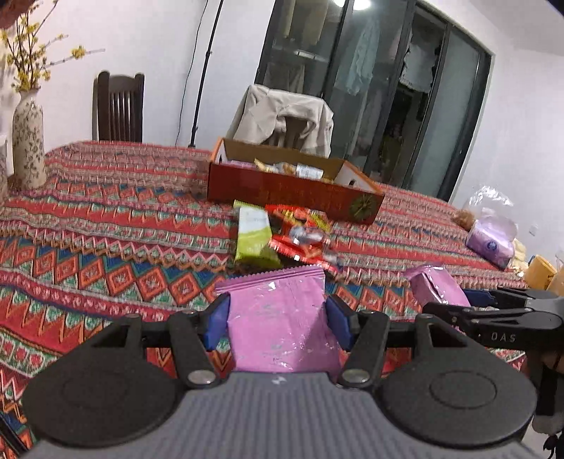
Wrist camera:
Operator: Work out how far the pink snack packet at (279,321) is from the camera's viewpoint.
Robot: About 13.5 centimetres
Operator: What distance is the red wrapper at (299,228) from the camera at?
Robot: About 34.1 centimetres
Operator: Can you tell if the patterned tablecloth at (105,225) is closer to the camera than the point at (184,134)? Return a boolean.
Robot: True
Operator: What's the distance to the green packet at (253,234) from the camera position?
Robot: About 33.4 centimetres
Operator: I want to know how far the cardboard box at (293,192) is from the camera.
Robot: About 45.1 centimetres
